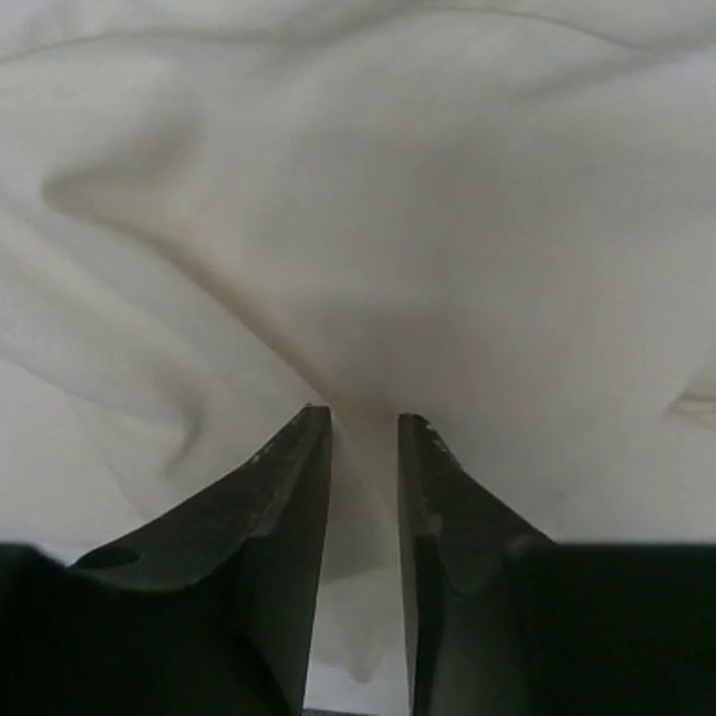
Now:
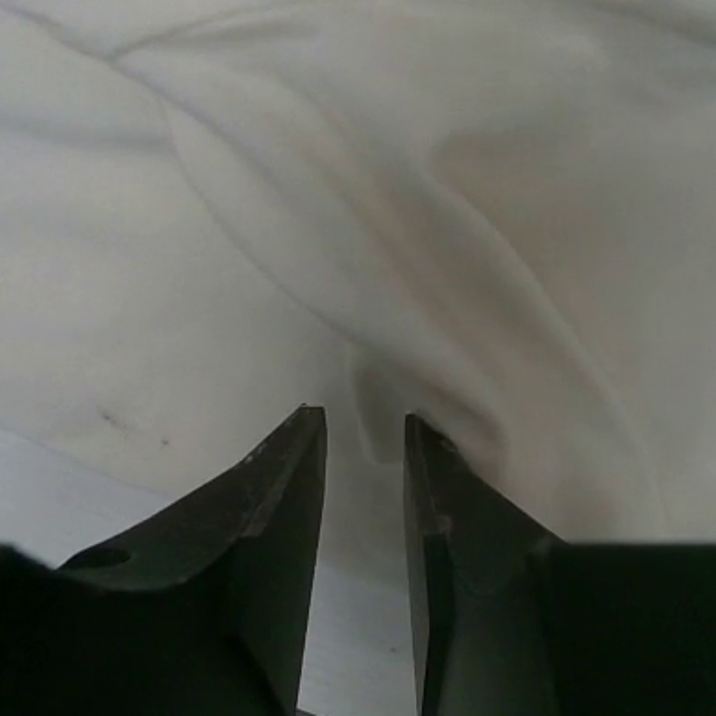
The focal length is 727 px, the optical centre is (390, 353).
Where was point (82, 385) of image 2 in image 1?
out of view
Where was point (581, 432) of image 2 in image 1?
[310, 385]
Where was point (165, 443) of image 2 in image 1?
out of view
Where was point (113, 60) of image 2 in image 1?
out of view
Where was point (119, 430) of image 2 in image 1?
out of view
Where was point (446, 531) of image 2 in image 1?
on the gripper
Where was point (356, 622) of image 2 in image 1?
hidden
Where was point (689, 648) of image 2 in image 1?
on the gripper
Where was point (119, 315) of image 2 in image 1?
out of view
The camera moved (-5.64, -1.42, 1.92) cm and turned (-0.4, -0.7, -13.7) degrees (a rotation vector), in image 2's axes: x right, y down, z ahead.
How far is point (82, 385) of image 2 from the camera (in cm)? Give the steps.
In image 1: out of view, so can't triangulate
Depth by eye ≈ 17.1 cm
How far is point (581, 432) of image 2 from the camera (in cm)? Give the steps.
In image 1: (310, 385)
Lens distortion: small
With the camera's turn undone = (310, 385) rotated by (0.4, 0.7, 13.7) degrees = (314, 361)
Disparity in x = 314 - 581 = -267 px
Pixels from centre = 314 - 390 = -76 px
Depth = (focal length × move right - pixels from centre × move ahead) / disparity = (727 × (-5.64) - (-76) × 1.92) / (-267) = (-4100.28 - (-145.92)) / (-267) = -3954.36 / (-267) = 14.8 cm
